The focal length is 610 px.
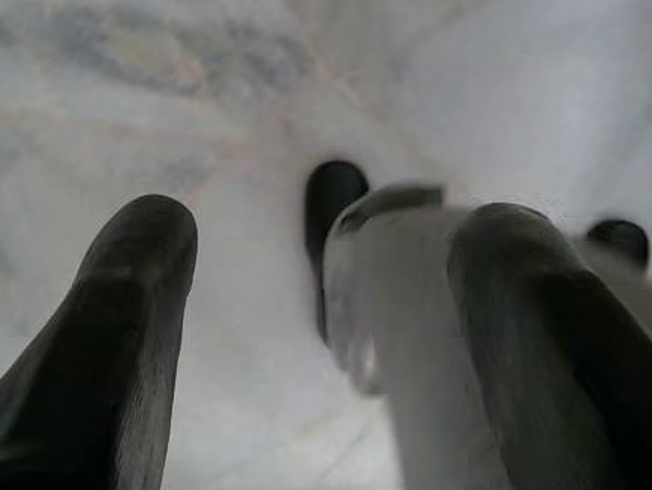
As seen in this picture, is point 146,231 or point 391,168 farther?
point 391,168

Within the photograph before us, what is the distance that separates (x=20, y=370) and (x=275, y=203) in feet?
1.89

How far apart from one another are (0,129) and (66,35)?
120 mm

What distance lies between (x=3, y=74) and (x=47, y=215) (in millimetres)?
152

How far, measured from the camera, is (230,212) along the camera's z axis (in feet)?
2.07

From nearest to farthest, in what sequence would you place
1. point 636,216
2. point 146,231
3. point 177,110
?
point 146,231, point 177,110, point 636,216

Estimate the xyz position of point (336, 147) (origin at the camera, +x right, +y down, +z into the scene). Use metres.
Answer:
(0.010, -0.101, 0.632)

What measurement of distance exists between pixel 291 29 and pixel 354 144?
134 millimetres

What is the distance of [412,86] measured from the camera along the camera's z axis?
2.071ft

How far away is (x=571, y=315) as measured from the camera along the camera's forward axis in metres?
0.07

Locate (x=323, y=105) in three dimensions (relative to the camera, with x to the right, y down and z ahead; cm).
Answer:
(-0.4, -14.3, 62.5)

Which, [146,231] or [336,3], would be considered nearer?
[146,231]

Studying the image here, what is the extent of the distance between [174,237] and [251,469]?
63.4 cm

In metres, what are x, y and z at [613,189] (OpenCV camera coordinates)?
(0.301, -0.059, 0.664)

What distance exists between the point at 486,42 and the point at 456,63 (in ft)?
0.12

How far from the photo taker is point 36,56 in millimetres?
597

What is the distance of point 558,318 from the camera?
73 mm

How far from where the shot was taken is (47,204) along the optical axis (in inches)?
24.40

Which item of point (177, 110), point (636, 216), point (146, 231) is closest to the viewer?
point (146, 231)

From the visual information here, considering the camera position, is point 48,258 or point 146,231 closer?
point 146,231

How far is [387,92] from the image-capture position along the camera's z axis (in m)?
0.63

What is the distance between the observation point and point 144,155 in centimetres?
61.8

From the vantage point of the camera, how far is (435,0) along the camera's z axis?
62.3 cm
